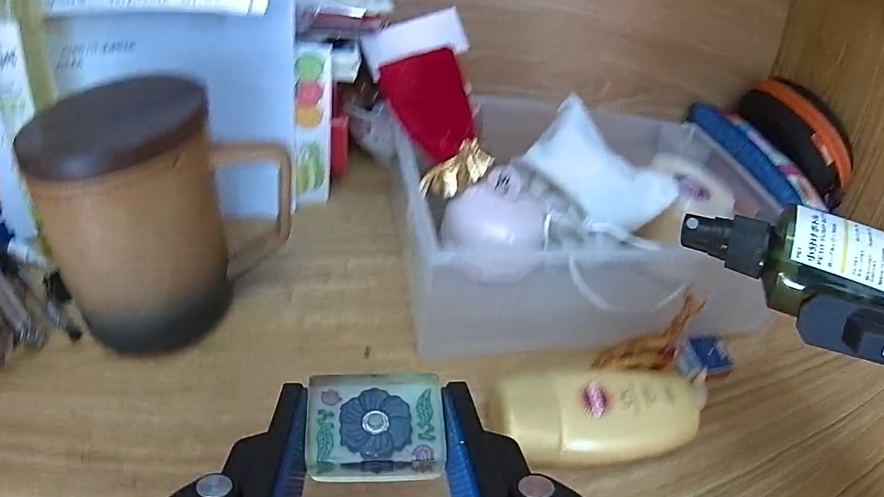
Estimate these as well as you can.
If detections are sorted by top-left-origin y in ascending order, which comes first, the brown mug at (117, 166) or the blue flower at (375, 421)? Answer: the brown mug
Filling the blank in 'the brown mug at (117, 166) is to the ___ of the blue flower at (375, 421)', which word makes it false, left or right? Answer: right
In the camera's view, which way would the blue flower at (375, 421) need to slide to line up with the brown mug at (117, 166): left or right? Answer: left
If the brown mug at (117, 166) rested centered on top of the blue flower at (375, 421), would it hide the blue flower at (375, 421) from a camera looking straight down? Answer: yes
